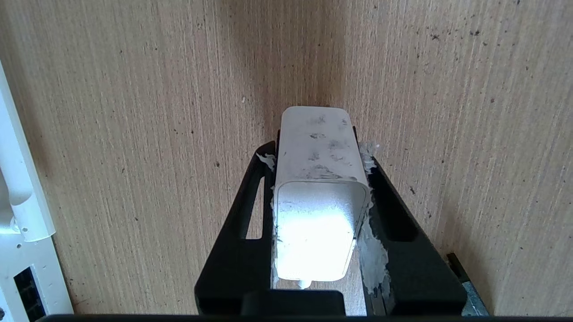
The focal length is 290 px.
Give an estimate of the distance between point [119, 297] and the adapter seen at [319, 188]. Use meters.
~0.193 meters.
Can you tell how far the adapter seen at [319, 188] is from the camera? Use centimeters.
~9.0 centimeters.
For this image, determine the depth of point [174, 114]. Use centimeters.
~15.5 centimeters.
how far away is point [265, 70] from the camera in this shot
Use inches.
~5.6 inches.
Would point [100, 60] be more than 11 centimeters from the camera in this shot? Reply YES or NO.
YES.
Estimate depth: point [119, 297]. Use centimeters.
~20.4 centimeters.
